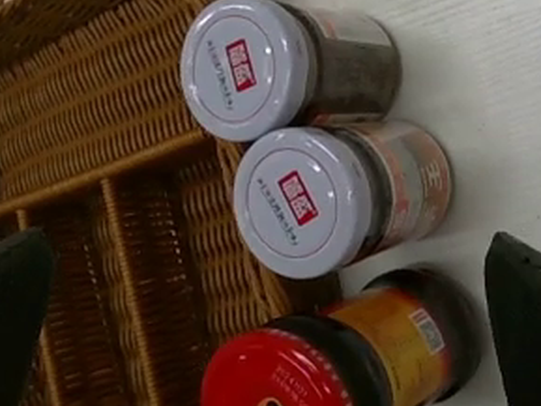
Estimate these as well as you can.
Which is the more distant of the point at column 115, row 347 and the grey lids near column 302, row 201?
The point at column 115, row 347 sits farther back.
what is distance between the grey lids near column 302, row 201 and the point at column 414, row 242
I'd say 0.100m.
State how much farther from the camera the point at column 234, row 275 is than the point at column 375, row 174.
The point at column 234, row 275 is 0.143m farther back.
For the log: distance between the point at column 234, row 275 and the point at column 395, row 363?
0.166m or so.
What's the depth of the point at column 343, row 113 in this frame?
I'd estimate 0.324m.
